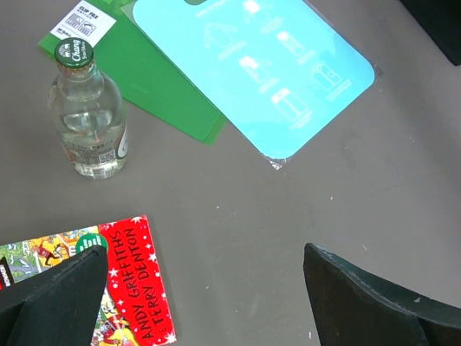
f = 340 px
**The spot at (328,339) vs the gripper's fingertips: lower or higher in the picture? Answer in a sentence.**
The spot at (328,339) is lower in the picture.

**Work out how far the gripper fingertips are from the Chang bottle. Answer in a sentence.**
The Euclidean distance from the gripper fingertips to the Chang bottle is 0.185 meters.

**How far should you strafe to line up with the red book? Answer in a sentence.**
The lateral shift required before the jaws line up with the red book is 0.066 meters left.

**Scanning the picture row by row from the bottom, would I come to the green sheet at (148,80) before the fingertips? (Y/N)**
N.

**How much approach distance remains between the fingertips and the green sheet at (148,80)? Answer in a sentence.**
Along where the gripper points, the separation between its tips and the green sheet is 0.325 meters.

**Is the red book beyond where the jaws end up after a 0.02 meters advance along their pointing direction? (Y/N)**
Y.

